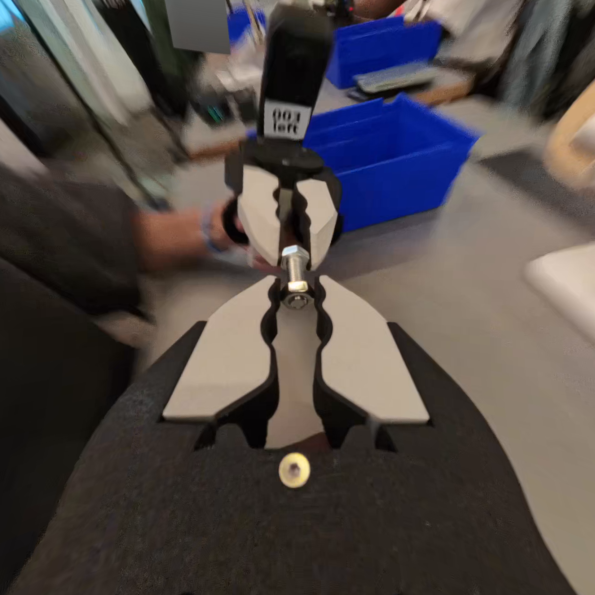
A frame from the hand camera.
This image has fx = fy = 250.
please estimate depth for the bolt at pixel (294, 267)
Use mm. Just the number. 140
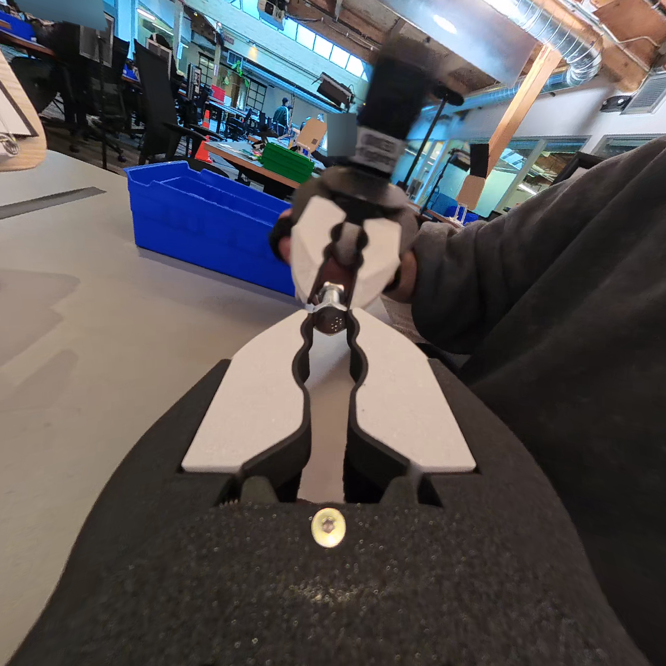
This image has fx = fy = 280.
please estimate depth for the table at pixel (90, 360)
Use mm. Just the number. 241
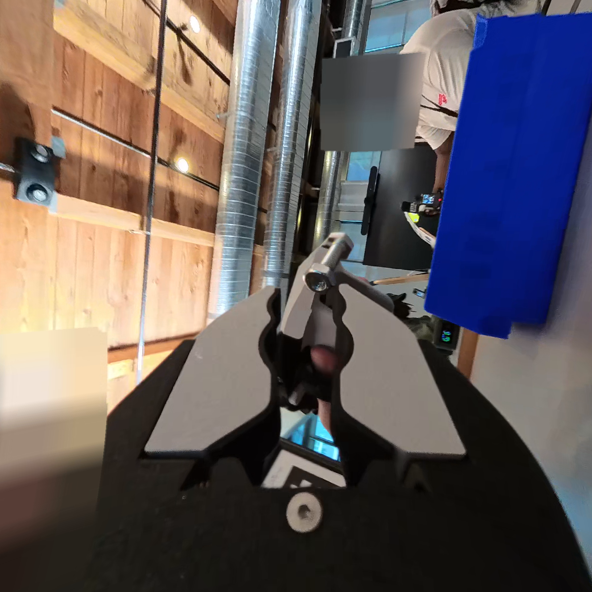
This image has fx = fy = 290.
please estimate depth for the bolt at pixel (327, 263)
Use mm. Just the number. 149
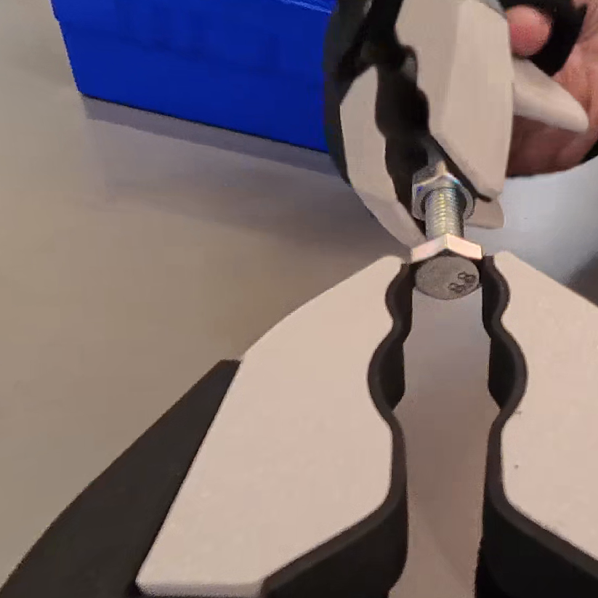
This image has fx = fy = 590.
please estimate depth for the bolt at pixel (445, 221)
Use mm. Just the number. 141
